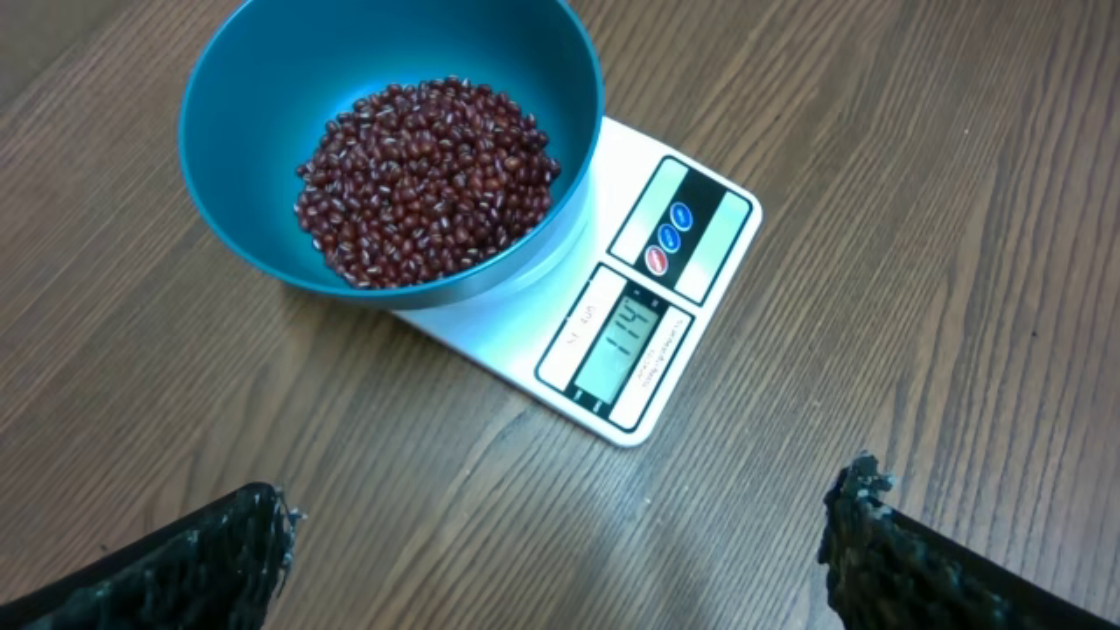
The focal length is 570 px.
[INFO] measured distance the round blue plastic bowl @ 301,55 to the display @ 632,322 (millimeters): 202
[INFO] physical length of the display (millimeters): 50
[INFO] the display span across (millimeters): 21
[INFO] sensor-to-white plastic scale distance (millimeters): 277
